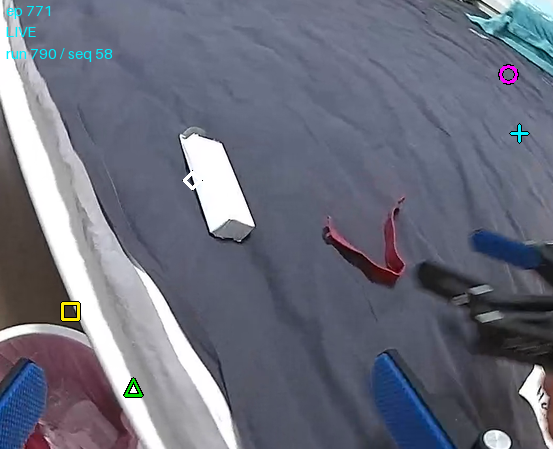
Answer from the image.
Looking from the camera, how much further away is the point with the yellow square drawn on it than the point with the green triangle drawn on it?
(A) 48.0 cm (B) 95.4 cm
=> A
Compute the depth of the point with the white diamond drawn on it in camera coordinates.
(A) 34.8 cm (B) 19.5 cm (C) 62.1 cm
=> A
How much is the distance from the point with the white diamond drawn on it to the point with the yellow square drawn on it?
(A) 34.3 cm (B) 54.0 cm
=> B
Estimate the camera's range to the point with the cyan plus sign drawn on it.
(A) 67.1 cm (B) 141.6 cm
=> A
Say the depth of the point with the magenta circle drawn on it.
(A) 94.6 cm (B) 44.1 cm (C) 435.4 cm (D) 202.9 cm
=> A
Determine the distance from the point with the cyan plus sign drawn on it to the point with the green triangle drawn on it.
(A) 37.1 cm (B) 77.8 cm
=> B
